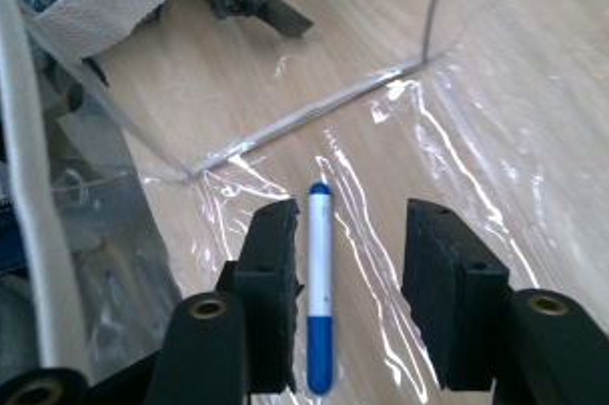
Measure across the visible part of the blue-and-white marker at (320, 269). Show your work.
Real size ≈ 13.5 cm
Edges: (320, 183), (320, 393)
Size in the image = 393 - 183 = 210 px
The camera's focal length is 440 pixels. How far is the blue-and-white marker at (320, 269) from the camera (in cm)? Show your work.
Distance from the camera = focal length × real size / size in the image = 440 × 13.5 / 210 = 28.3 cm
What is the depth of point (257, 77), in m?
0.34
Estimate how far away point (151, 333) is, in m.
0.32
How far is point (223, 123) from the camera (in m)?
0.34
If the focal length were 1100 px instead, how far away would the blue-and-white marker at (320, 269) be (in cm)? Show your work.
Distance from the camera = focal length × real size / size in the image = 1100 × 13.5 / 210 = 70.7 cm
